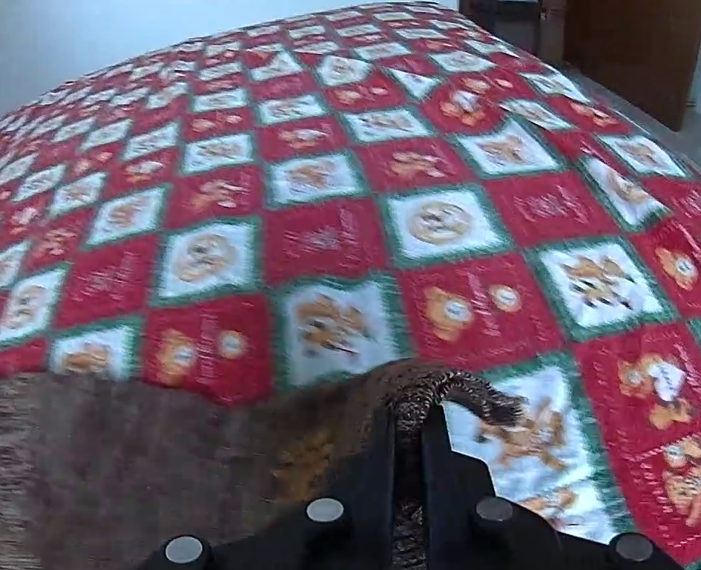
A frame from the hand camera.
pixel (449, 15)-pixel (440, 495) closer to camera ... pixel (440, 495)
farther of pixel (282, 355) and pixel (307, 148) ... pixel (307, 148)
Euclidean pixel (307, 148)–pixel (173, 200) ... 14.9 centimeters
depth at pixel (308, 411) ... 25.2 centimeters
